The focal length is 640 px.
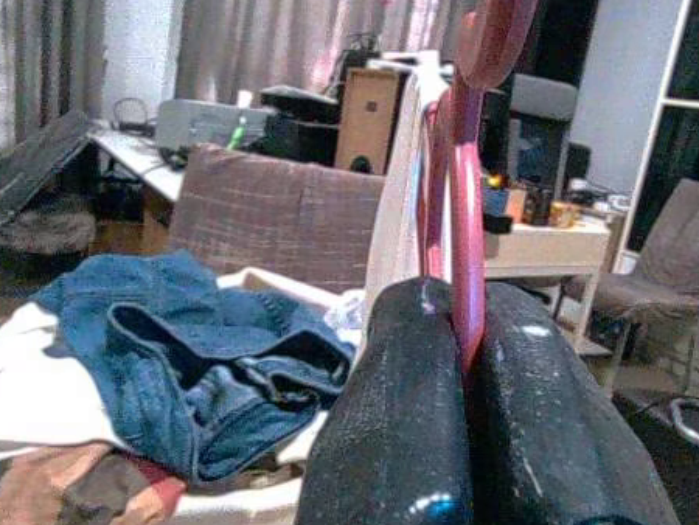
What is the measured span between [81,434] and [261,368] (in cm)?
13.8

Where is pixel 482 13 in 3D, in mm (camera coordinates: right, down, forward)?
(16, -29, 71)

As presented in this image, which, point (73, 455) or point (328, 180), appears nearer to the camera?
point (73, 455)

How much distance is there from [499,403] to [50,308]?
640 millimetres

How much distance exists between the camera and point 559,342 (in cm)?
7.2

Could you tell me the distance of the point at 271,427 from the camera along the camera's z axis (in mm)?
490

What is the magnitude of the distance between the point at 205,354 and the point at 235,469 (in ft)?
0.41

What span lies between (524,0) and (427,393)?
0.144 feet

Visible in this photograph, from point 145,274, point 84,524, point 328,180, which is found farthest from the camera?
point 328,180

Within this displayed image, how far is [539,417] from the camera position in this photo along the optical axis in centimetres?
6.1

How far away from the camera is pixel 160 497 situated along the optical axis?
46.1cm

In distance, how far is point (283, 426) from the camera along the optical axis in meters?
0.49

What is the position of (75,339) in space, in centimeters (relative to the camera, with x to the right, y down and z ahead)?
(-24.0, 6.8, 57.2)

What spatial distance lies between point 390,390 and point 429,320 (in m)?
0.01

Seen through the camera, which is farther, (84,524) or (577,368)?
(84,524)

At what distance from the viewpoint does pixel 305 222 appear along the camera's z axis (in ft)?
3.07

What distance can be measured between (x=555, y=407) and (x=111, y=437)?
0.47 metres

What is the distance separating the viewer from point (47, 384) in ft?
1.64

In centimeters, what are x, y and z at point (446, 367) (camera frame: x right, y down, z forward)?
(1.1, 1.2, 6.8)

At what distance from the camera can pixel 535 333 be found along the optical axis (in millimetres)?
72

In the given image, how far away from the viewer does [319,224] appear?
935 millimetres

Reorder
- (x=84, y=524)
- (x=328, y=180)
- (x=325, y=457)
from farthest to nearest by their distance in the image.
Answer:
(x=328, y=180), (x=84, y=524), (x=325, y=457)

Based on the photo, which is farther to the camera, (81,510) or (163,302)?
(163,302)
